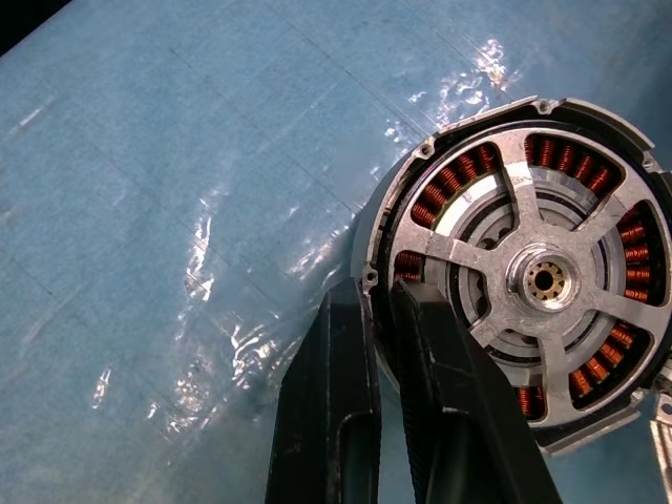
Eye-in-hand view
Check which of the silver hub at <541, 280> and the spot at <186, 385> is farther from the camera.
A: the silver hub at <541, 280>
B: the spot at <186, 385>
Answer:
B
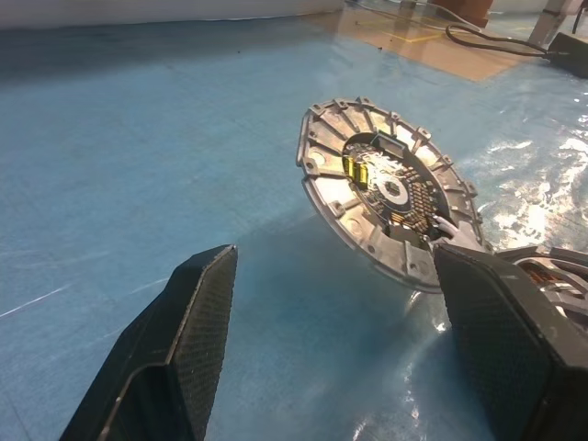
Check which of the spot at <339, 137> and the spot at <120, 136> is farther from the camera.
A: the spot at <339, 137>
B: the spot at <120, 136>
Answer:
B
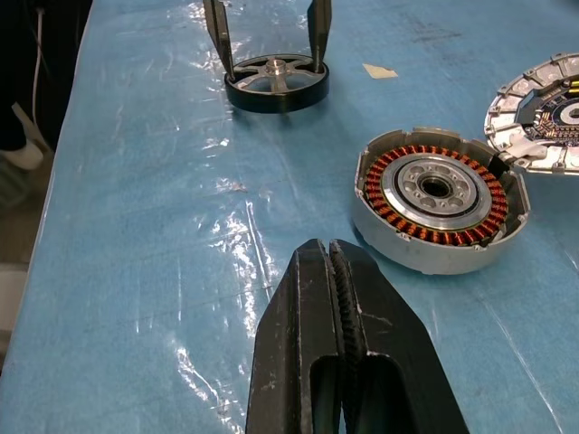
Check which of the motor housing at <439, 196> and the spot at <211, 150> is farther from the camera.
A: the spot at <211, 150>
B: the motor housing at <439, 196>
Answer:
A
